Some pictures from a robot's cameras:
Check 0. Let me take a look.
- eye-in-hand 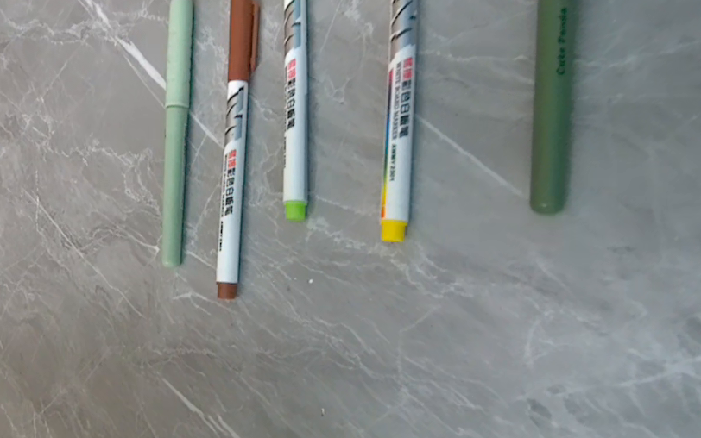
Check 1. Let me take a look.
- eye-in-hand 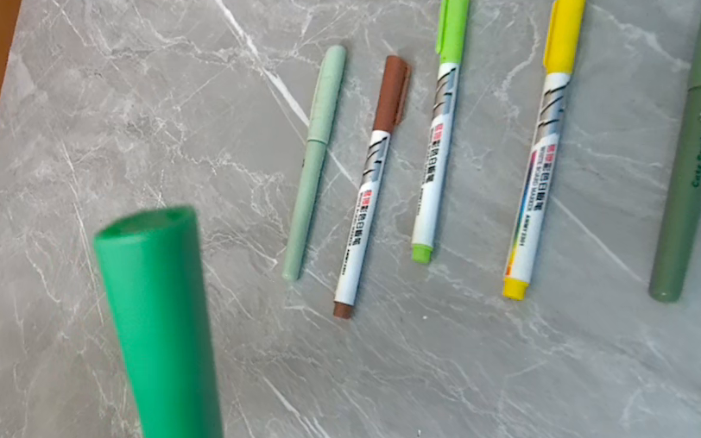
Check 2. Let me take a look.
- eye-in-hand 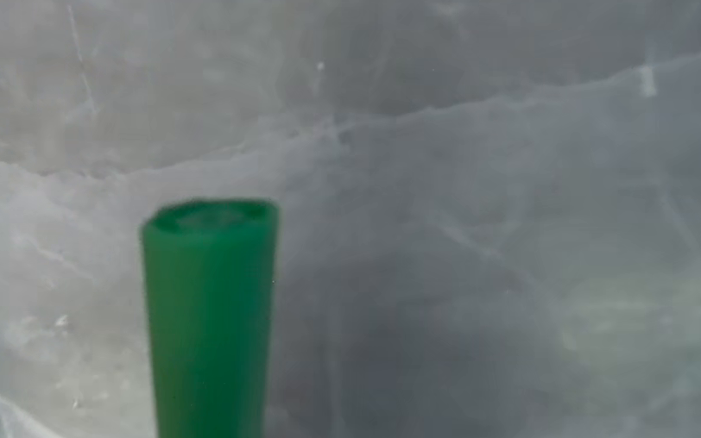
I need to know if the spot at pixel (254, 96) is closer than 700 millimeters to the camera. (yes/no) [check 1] Yes.
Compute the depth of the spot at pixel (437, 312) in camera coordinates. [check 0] Relative to the camera, the spot at pixel (437, 312) sits at a depth of 237 millimeters.
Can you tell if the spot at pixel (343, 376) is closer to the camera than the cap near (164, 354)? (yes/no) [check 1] No.
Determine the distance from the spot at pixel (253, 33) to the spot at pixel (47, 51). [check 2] The direct distance between the spot at pixel (253, 33) and the spot at pixel (47, 51) works out to 37 millimeters.
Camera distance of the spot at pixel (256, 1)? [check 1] The spot at pixel (256, 1) appears at a camera distance of 431 millimeters.
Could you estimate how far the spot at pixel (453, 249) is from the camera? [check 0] From the look of it, the spot at pixel (453, 249) is 237 millimeters from the camera.
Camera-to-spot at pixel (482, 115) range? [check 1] From where the picture was taken, the spot at pixel (482, 115) is about 326 millimeters away.
